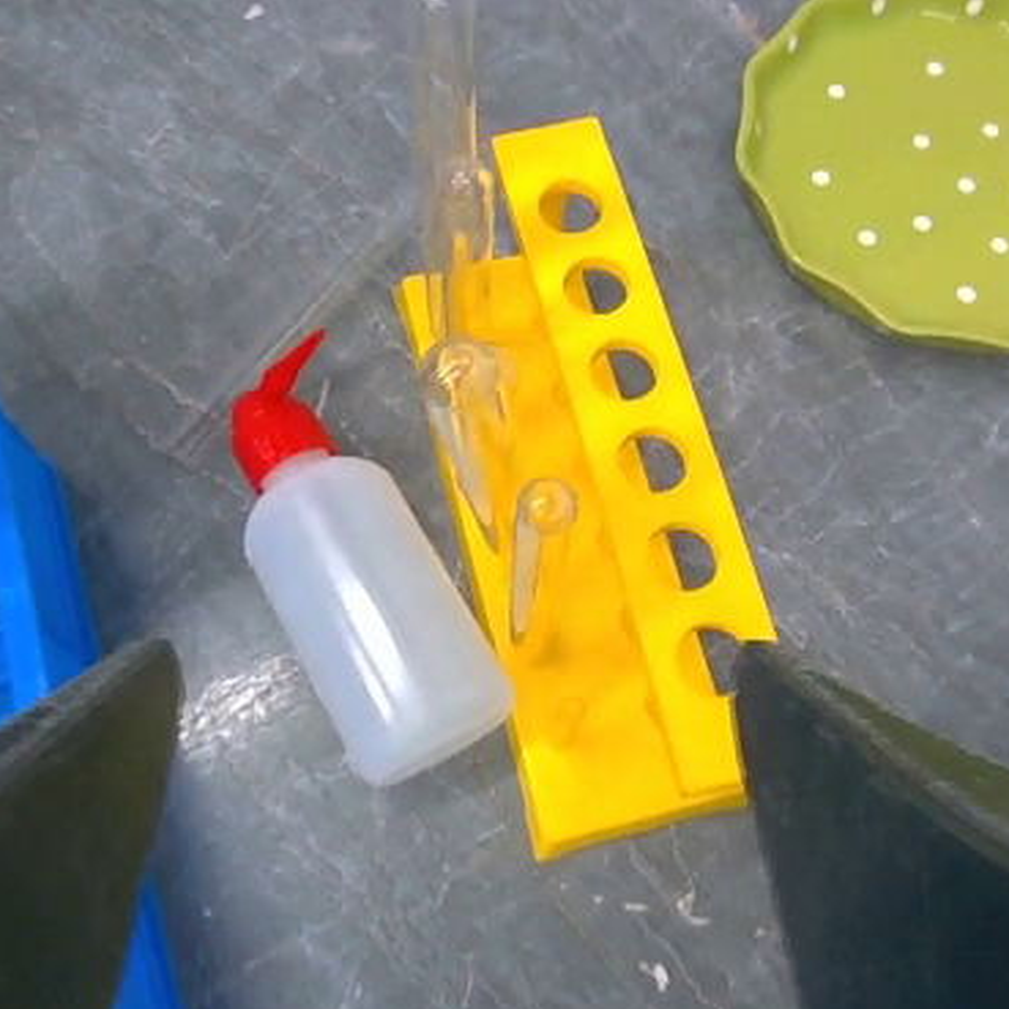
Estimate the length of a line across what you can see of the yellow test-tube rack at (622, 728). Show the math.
Real size ≈ 24.3 cm
Edges: (506, 134), (673, 819)
Size in pixels = √((673 - 506)² + (819 - 134)²) = 705 px
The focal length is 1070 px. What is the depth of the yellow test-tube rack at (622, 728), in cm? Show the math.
Distance from the camera = focal length × real size / size in pixels = 1070 × 24.3 / 705 = 36.9 cm
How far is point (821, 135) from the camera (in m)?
0.472
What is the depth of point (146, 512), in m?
0.417
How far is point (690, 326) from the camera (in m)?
0.449
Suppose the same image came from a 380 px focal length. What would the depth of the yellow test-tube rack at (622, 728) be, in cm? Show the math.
Distance from the camera = focal length × real size / size in pixels = 380 × 24.3 / 705 = 13.1 cm
